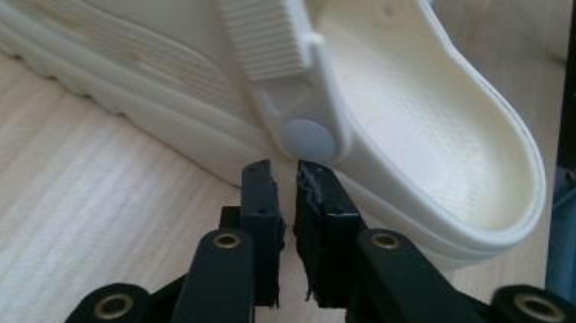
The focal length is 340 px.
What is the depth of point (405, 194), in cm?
9.7
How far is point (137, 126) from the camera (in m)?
0.141
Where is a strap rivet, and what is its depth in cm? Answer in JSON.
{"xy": [310, 139], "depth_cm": 9.0}
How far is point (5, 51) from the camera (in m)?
0.136
